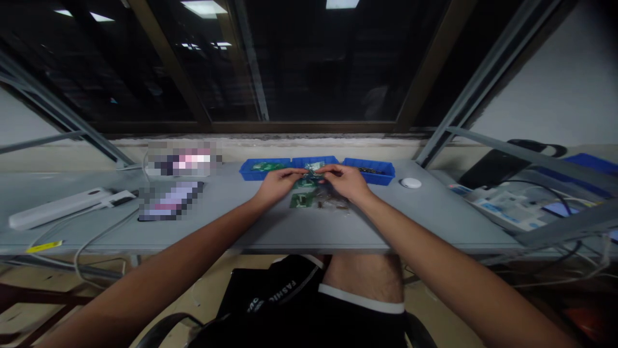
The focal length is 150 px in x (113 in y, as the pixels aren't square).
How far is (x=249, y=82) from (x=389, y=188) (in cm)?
59.4

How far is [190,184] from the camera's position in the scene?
0.43 meters

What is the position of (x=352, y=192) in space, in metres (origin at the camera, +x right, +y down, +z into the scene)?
(0.092, 0.048, 0.316)

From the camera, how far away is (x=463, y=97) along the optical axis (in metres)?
0.41

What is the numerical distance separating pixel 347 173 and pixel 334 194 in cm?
10.0

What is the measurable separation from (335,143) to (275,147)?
0.762 ft

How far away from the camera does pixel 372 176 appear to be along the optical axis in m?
0.43

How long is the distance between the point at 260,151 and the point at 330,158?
0.28 m

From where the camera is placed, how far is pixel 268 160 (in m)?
0.52

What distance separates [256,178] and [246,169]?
53 millimetres

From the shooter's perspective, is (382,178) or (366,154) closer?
(382,178)

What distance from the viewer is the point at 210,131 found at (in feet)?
1.91

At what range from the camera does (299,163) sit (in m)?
0.52

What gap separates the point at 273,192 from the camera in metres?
0.32

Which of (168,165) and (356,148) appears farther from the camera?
(356,148)

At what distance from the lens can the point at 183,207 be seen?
417mm

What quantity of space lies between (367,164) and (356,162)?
0.119ft

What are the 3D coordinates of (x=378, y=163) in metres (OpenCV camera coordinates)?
(0.228, -0.049, 0.496)

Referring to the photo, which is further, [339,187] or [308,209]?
[308,209]

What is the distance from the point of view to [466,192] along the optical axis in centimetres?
47.7

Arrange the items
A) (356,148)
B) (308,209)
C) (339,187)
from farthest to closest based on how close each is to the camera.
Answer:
(356,148)
(308,209)
(339,187)

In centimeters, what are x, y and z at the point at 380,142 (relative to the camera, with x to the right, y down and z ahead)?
(27.4, -16.6, 57.8)

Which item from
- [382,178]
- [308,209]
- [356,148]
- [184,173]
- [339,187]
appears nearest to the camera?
[339,187]
